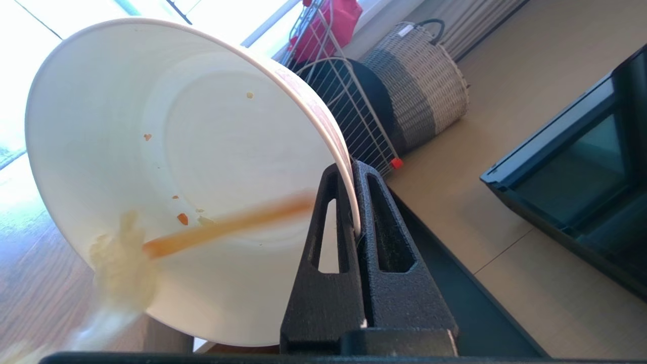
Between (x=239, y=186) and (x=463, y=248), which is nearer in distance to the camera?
(x=239, y=186)

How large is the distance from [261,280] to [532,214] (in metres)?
0.692

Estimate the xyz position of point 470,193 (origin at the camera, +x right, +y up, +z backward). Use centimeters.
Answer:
(40.8, -2.3, -90.7)

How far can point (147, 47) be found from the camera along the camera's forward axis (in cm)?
11.0

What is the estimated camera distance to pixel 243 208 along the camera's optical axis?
16.8 centimetres

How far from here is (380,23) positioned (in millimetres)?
1060

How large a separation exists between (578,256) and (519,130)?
42.5cm

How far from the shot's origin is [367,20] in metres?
1.027

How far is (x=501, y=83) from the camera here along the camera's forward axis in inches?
42.34

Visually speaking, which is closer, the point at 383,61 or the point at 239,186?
the point at 239,186

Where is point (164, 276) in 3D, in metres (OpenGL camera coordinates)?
(-0.078, -0.044, -0.158)

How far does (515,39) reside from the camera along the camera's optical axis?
114.9cm

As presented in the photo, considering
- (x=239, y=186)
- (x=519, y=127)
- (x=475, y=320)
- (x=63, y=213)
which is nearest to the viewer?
(x=63, y=213)

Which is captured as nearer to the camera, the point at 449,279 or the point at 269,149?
the point at 269,149

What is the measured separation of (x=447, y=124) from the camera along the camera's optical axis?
1.074 meters

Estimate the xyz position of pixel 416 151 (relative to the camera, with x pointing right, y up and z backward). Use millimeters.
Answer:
(317, 115, -1130)

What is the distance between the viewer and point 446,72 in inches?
39.18

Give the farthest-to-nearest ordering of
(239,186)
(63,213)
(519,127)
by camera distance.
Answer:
(519,127) → (239,186) → (63,213)

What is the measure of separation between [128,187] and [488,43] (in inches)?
54.90

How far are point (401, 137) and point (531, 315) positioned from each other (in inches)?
22.96

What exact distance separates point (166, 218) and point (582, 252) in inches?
28.29

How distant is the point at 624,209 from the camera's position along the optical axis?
0.634 meters

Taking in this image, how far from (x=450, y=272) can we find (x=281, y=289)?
760 millimetres
